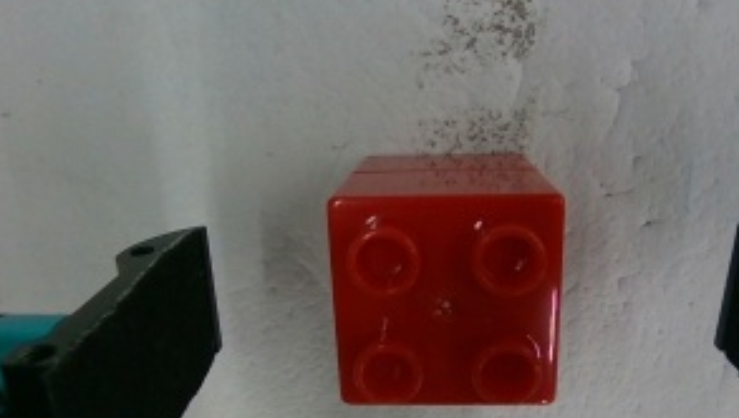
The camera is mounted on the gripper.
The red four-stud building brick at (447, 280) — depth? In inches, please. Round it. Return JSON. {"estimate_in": 3}
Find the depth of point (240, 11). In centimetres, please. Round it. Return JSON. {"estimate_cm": 11}
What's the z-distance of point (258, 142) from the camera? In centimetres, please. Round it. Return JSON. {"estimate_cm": 11}
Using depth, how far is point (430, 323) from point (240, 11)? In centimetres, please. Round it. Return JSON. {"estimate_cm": 7}
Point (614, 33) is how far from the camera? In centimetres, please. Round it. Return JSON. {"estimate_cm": 10}
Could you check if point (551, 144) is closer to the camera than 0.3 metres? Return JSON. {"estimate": true}
